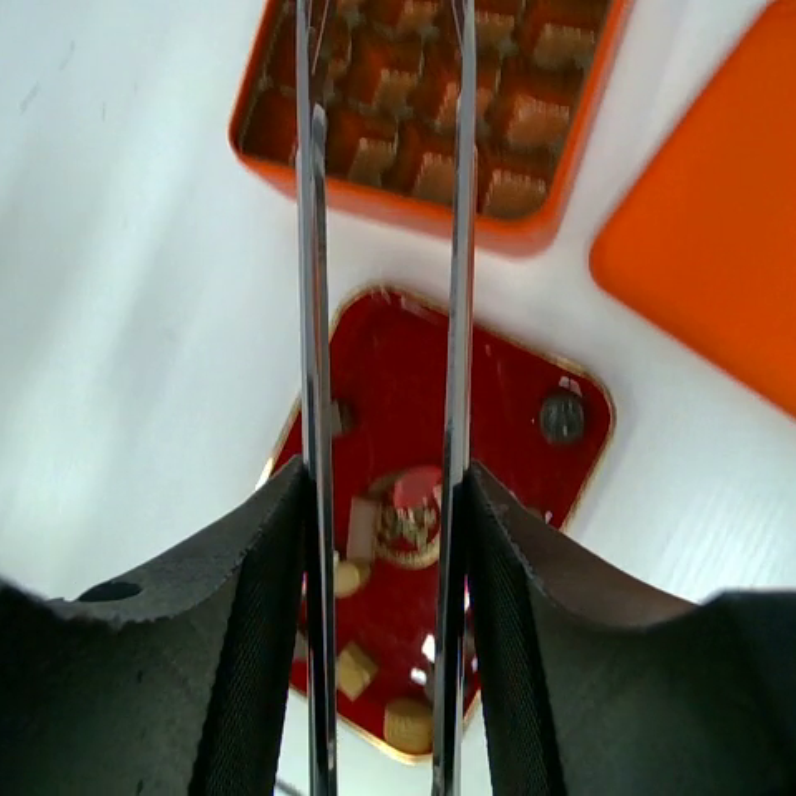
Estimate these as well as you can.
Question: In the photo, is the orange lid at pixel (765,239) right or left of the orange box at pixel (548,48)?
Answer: right

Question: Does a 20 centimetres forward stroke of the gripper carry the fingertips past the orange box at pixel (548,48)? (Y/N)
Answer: N

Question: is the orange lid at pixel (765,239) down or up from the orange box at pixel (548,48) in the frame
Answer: down

